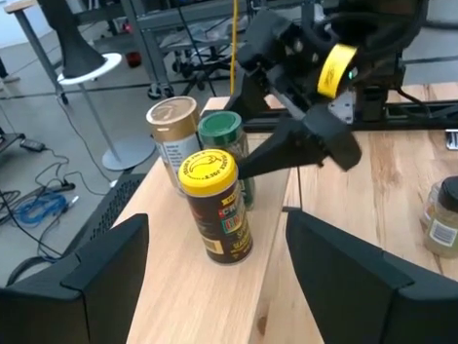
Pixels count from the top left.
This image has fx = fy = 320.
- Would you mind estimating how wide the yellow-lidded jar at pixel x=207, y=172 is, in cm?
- 4.4 centimeters
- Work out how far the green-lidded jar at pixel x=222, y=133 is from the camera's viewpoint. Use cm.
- 29.7 centimeters
